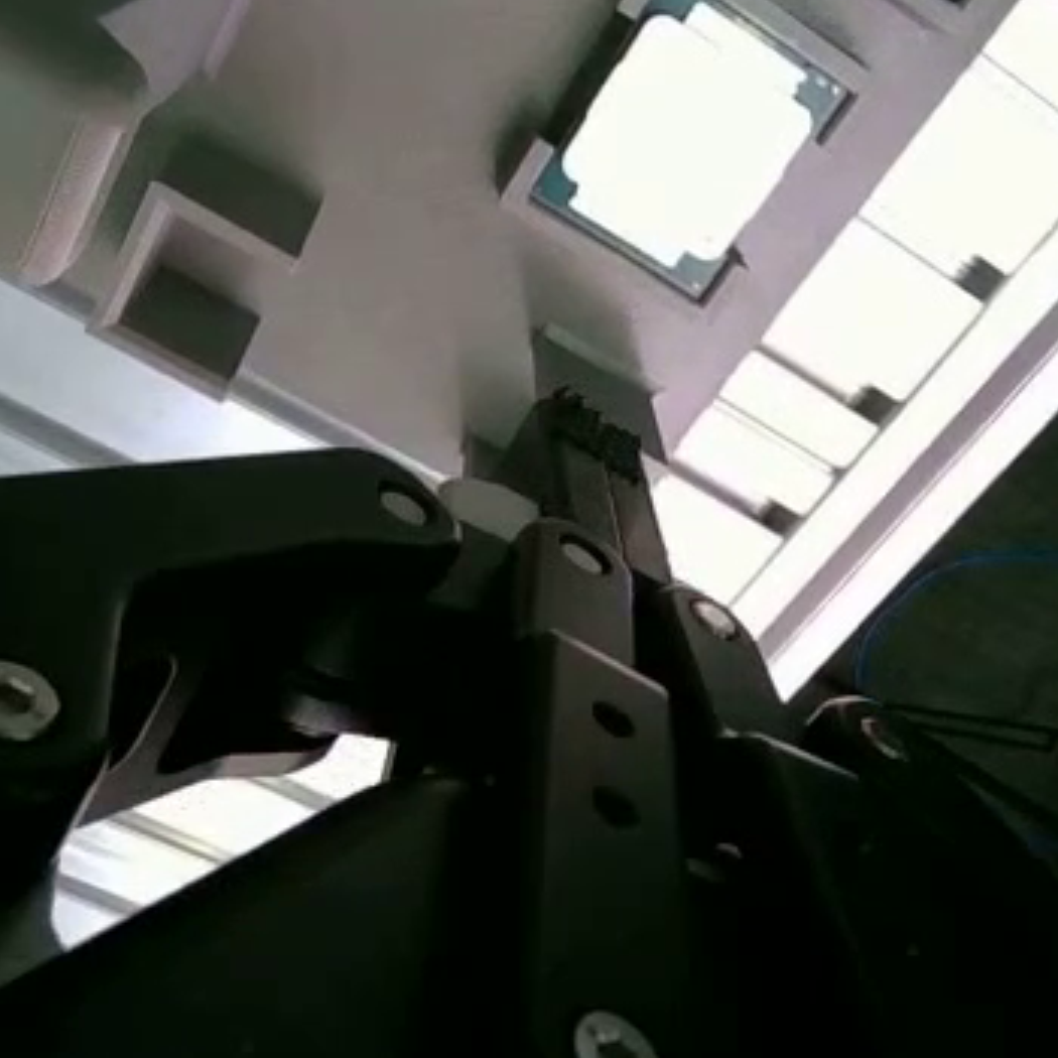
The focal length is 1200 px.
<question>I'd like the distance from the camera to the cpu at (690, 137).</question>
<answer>0.256 meters.</answer>
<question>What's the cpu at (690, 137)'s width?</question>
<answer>0.044 meters.</answer>
